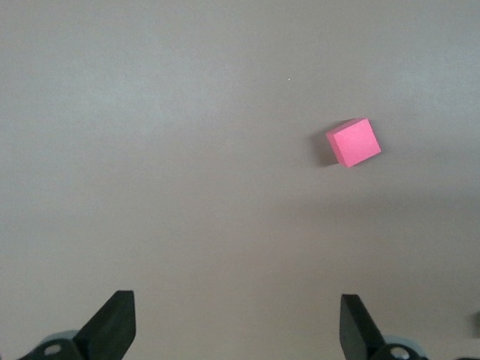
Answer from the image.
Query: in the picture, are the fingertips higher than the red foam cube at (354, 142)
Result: no
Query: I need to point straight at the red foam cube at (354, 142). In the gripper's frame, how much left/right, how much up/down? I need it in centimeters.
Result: right by 15.8 cm / up by 9.0 cm
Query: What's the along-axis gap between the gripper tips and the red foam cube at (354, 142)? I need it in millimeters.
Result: 398 mm
